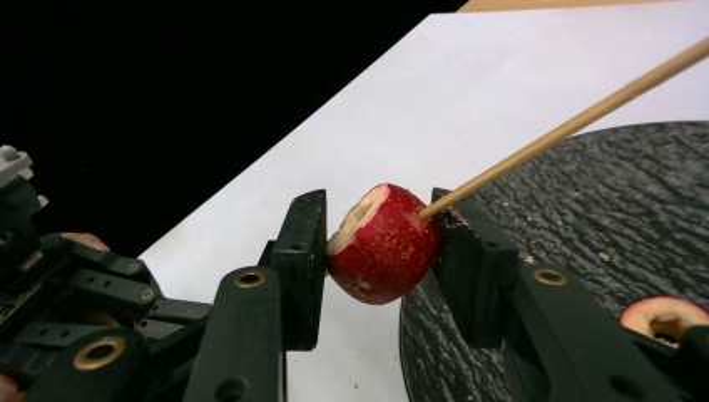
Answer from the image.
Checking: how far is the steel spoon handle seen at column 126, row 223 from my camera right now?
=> I can't find the steel spoon handle in this picture.
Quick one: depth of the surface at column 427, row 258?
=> The camera is 9 cm from the surface at column 427, row 258.
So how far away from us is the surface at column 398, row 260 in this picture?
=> Its depth is about 8 cm.
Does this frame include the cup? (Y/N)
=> N
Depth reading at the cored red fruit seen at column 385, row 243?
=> 8 cm or so.
